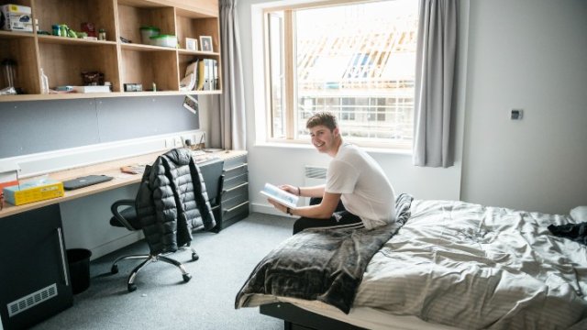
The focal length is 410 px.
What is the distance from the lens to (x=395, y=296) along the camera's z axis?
179cm

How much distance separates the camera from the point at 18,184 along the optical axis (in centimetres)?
240

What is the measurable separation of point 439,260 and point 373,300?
1.33 ft

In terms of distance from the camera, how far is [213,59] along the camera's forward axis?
423 cm

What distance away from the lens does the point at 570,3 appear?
9.93ft

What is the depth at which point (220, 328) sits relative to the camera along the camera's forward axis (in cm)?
238

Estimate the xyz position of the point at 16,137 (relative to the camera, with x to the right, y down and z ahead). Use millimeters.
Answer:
(-1892, -185, 2803)

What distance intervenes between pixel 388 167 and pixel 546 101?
1.35m

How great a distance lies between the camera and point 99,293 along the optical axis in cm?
278

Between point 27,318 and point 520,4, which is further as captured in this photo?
point 520,4

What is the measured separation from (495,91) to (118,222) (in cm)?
307

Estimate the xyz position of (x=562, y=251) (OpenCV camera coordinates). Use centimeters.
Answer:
(135, 44, 206)

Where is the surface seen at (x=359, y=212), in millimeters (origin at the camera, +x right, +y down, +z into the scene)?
(393, 279, 2428)

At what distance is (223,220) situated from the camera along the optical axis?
3990 mm

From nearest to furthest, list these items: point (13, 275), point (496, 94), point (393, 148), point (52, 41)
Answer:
point (13, 275) → point (52, 41) → point (496, 94) → point (393, 148)

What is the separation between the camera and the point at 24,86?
266cm

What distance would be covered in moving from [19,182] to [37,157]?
383mm

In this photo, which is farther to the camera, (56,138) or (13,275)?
(56,138)

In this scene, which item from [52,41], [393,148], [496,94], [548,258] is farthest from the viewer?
[393,148]

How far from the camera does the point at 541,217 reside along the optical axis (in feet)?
8.36

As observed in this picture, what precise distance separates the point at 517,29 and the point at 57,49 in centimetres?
347

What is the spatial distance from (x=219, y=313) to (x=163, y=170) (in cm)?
99

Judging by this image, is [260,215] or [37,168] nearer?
[37,168]
